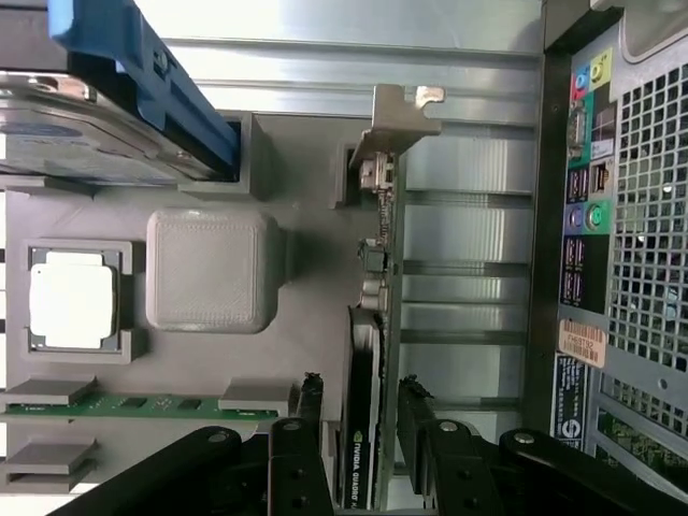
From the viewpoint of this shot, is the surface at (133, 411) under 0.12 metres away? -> No.
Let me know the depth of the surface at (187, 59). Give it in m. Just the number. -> 0.235
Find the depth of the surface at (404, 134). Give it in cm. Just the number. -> 12.2
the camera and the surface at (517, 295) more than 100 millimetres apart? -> Yes.
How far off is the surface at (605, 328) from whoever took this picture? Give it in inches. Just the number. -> 7.5
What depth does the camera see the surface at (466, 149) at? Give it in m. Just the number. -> 0.240
